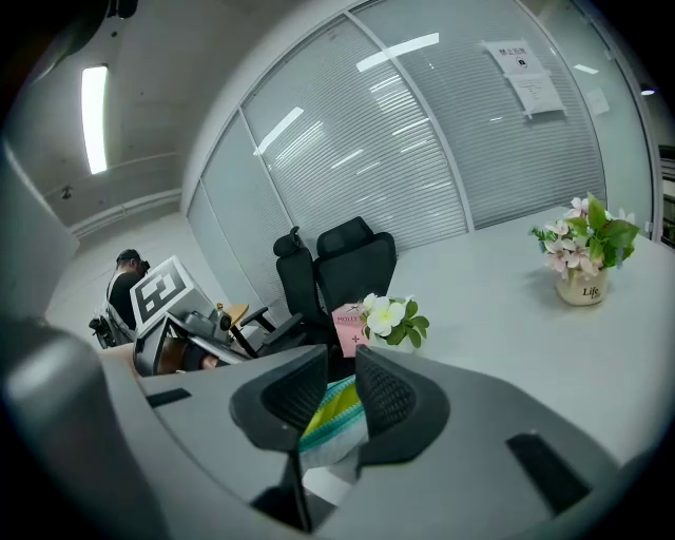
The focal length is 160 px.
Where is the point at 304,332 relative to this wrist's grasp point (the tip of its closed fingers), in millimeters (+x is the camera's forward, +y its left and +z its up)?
(611, 167, -248)

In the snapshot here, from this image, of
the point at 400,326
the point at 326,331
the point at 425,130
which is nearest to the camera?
the point at 400,326

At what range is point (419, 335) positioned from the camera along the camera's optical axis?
25.4 cm

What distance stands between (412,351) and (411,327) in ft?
0.272

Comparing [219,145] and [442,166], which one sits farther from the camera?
[219,145]

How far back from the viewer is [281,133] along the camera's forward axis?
0.877 metres

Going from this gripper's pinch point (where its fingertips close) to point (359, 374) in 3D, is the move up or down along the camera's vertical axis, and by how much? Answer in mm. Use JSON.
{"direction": "down", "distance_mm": 19}

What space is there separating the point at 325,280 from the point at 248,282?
4.622ft

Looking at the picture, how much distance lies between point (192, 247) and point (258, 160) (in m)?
2.257

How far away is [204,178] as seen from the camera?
1.438m

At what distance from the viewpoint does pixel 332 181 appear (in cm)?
90.7

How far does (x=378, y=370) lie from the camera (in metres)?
0.078

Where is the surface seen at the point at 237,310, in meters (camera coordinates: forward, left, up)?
(1.385, 1.013, -0.404)

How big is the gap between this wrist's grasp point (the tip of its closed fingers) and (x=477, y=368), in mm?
280

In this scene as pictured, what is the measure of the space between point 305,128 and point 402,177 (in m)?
0.691

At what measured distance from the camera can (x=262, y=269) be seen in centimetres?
161.8

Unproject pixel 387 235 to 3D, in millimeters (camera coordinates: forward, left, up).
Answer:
(840, -253, 184)

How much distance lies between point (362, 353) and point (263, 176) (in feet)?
4.686

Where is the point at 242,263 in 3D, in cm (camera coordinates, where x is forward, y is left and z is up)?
(175.3, 119.8, 7.7)

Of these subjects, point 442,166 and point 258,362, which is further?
point 442,166

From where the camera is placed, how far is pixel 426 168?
673 millimetres

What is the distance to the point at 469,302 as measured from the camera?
33.5cm

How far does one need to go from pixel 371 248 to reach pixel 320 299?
45.6 cm

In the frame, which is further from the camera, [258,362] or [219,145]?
[219,145]

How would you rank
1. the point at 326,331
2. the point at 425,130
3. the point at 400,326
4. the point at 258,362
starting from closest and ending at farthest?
the point at 258,362
the point at 400,326
the point at 425,130
the point at 326,331

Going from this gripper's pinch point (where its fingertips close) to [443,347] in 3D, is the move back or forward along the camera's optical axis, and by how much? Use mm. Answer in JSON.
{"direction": "forward", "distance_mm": 165}

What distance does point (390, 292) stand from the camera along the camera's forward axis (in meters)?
0.561
